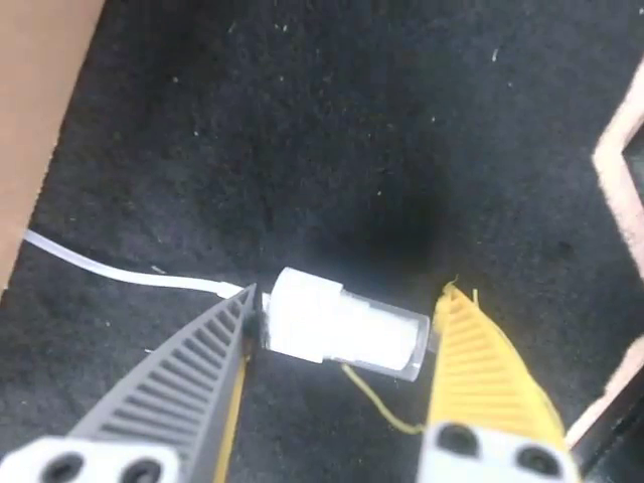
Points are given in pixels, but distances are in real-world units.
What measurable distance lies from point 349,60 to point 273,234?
56 millimetres

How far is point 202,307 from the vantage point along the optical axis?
0.149m

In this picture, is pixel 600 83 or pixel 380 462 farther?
pixel 380 462

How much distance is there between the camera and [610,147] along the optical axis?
130 mm

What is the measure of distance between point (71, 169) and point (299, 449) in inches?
4.66

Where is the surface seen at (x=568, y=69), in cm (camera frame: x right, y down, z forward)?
(7.1, -4.6, 12.7)

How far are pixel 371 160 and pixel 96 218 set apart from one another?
87 mm

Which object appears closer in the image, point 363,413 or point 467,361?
point 467,361

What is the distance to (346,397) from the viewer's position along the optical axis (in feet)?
0.504

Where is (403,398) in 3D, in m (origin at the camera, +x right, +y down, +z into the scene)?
(0.031, 0.054, 0.153)

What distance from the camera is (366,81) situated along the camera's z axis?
13.1cm

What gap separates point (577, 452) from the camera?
0.152 meters

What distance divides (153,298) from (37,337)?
44 millimetres

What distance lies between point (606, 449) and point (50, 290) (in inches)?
7.48

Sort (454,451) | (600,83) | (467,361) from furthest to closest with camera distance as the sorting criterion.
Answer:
(600,83), (467,361), (454,451)

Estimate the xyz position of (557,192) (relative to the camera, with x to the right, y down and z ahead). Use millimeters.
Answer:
(72, -13, 134)

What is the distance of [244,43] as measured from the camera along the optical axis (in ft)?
0.431

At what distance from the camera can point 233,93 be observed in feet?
0.440

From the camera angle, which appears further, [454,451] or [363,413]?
[363,413]

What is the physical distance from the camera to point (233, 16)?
5.13 inches

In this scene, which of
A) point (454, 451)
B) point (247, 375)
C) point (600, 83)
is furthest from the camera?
point (247, 375)

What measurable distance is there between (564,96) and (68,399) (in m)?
0.185

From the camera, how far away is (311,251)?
143 mm
